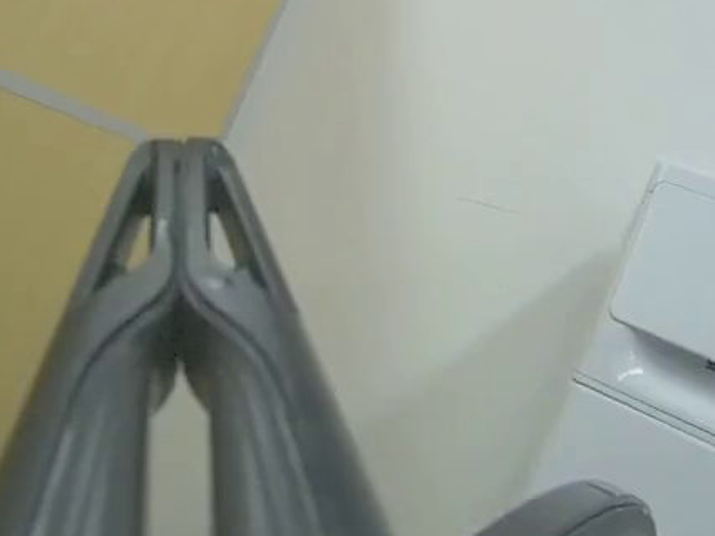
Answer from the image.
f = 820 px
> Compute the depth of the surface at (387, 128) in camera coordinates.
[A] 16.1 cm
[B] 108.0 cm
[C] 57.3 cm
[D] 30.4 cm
B
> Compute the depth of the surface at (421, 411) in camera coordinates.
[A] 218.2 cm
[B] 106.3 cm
B
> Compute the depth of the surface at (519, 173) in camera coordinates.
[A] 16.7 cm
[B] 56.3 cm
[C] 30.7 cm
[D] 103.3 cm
D
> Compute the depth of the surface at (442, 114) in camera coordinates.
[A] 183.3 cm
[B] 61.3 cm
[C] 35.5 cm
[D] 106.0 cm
D
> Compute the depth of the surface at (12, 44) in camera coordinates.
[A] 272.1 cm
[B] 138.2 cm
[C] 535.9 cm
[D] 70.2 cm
D
